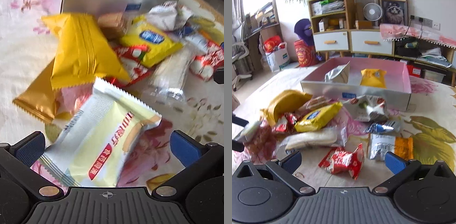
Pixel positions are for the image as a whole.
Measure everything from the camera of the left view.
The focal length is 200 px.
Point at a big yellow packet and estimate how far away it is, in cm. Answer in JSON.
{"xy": [81, 49], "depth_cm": 17.7}
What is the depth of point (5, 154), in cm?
8.3
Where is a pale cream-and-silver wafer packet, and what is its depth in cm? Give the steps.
Location: (105, 140)
Edge pixels: (69, 120), (126, 159)
Size in the image = sqrt((126 - 69)^2 + (159 - 120)^2) = 69 px
Actual size: about 4.9 cm
Depth = focal length * actual size / size in the image = 200 * 4.9 / 69 = 14.2 cm
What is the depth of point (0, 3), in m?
0.276
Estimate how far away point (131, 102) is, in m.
0.154
